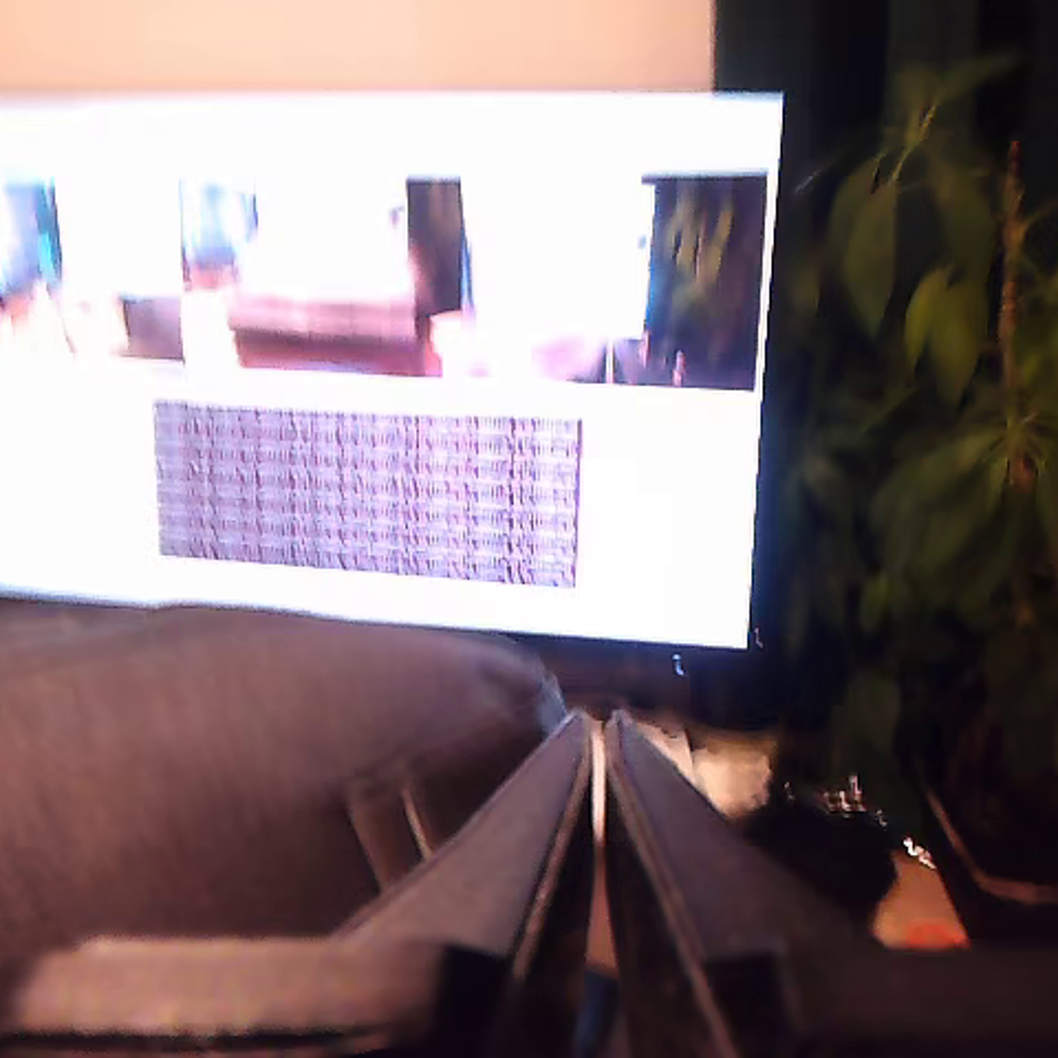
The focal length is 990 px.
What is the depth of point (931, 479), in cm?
50.8
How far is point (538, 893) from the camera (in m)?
0.086
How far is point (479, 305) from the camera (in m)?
0.582
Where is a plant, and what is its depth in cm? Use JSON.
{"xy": [1015, 501], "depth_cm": 50.6}
